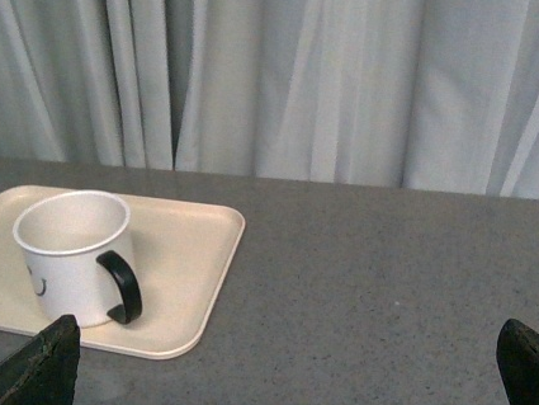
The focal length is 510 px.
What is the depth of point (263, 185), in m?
0.649
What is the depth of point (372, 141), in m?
0.633
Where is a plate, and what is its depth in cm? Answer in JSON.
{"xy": [185, 253], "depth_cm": 52.3}
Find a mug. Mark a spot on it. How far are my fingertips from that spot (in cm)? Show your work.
Where the fingertips would meet: pixel (287, 333), depth ≈ 10.0 cm
Mug: pixel (71, 255), depth ≈ 38.0 cm
Ahead = object depth − fingertip depth = 38.0 − 10.0 = 28.0 cm
Right of the fingertips ≈ -14.1 cm
Down from the fingertips ≈ 0.5 cm
Distance = √(ahead² + right² + down²) = √(28.0² + (-14.1)² + 0.5²) = 31.4 cm
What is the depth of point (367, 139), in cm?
62.5
